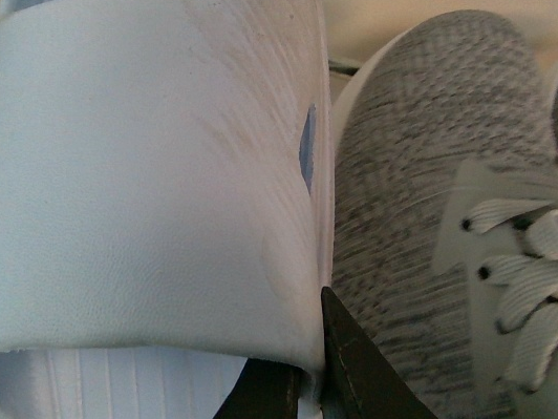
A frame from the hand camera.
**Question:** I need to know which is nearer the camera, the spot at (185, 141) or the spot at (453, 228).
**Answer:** the spot at (185, 141)

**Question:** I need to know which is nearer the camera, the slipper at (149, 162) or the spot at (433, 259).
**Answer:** the slipper at (149, 162)

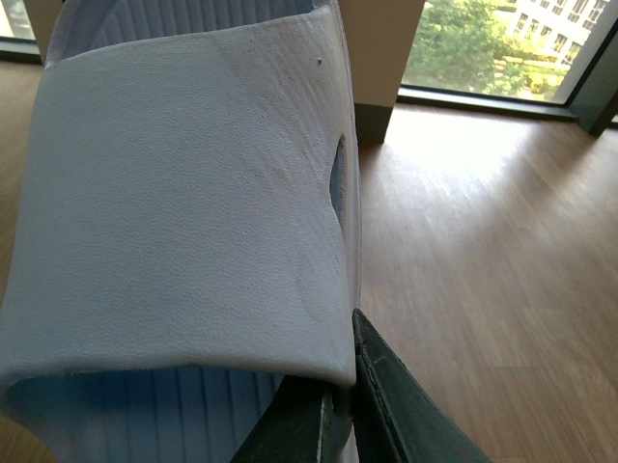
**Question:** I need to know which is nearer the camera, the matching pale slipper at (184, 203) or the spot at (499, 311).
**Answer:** the matching pale slipper at (184, 203)

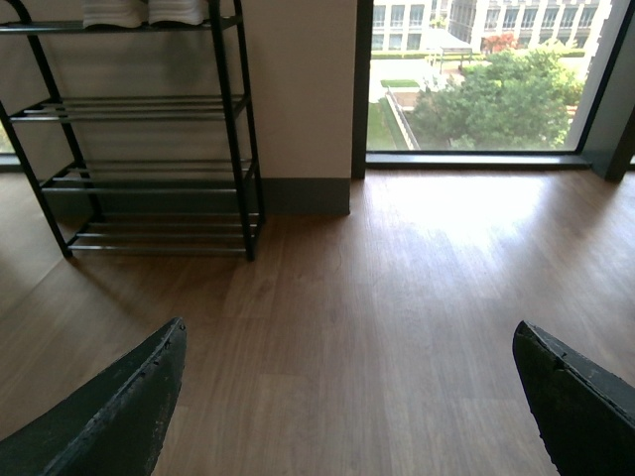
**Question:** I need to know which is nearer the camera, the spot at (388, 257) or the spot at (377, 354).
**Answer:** the spot at (377, 354)

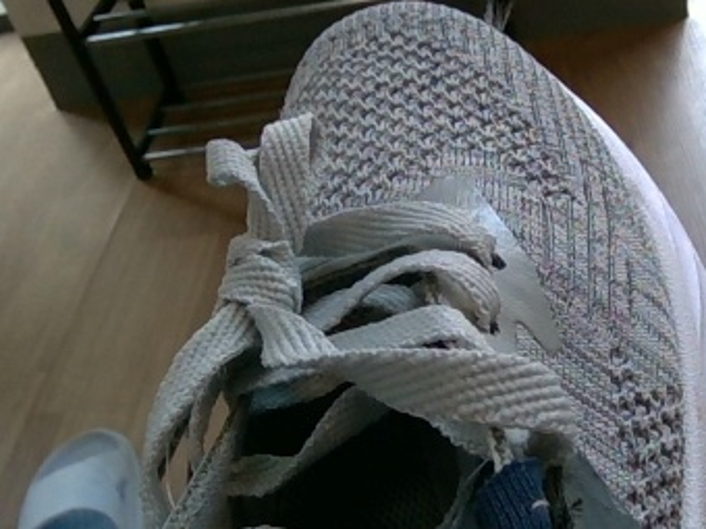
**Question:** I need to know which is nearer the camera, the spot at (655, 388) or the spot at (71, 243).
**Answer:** the spot at (655, 388)

